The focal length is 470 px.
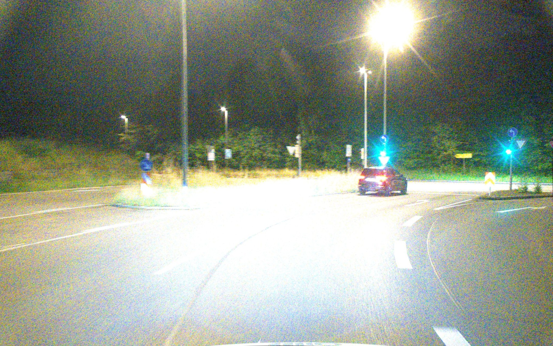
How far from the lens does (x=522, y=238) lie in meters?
11.2

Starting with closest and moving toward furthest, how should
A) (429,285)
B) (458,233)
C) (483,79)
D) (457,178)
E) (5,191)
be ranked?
(429,285), (458,233), (5,191), (457,178), (483,79)

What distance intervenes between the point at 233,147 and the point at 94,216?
215 ft

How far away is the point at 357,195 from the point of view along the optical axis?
2521cm

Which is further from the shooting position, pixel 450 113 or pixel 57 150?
pixel 450 113

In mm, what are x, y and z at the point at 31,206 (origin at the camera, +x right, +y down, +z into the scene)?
(-8282, 1130, 15456)

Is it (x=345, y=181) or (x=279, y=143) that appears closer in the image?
(x=345, y=181)

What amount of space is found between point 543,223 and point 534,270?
26.6 ft

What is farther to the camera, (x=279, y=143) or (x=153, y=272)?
(x=279, y=143)

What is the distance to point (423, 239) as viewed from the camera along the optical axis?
1084 cm

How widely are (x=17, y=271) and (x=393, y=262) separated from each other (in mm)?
5783

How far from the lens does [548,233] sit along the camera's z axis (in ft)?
40.3

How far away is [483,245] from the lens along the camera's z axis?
33.1 feet

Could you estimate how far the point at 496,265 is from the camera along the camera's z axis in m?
8.02

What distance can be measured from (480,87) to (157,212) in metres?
54.4

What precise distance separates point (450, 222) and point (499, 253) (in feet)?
16.9

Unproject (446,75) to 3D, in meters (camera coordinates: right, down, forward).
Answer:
(21.63, -11.82, 60.66)

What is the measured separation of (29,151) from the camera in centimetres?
2629

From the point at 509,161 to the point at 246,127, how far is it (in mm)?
41903

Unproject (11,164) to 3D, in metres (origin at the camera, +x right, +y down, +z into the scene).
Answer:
(-14.04, -0.28, 24.26)

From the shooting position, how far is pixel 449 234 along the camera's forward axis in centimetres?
1169

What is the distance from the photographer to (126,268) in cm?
678

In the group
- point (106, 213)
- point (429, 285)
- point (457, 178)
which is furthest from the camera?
point (457, 178)
